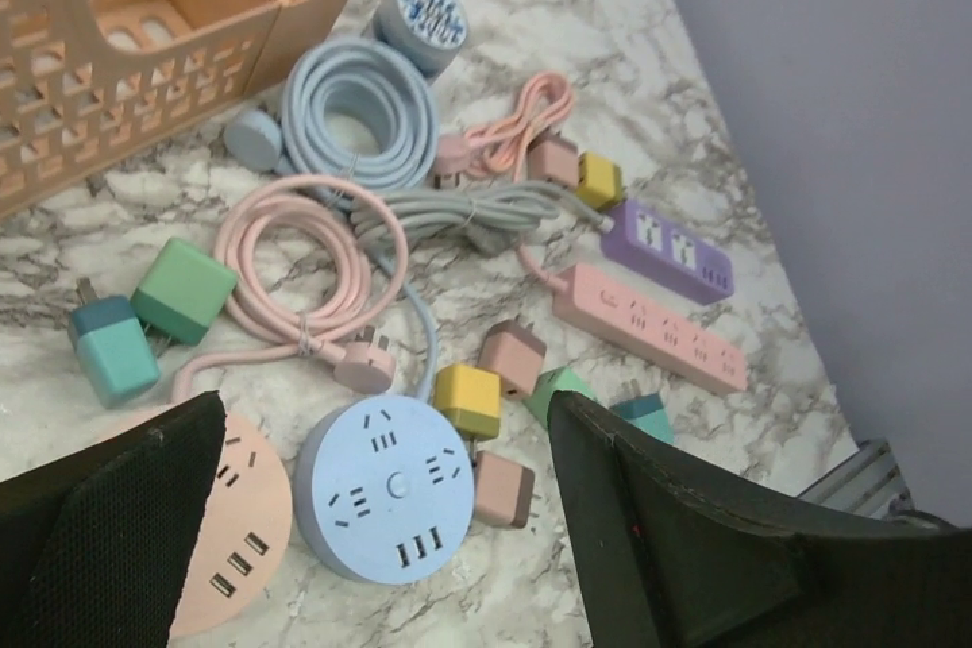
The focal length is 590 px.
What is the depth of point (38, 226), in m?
0.305
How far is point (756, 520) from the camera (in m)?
0.068
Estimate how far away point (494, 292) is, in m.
0.461
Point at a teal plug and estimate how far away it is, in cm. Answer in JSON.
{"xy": [104, 330], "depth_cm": 27.0}
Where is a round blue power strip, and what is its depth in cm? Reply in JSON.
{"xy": [382, 473], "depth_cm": 33.7}
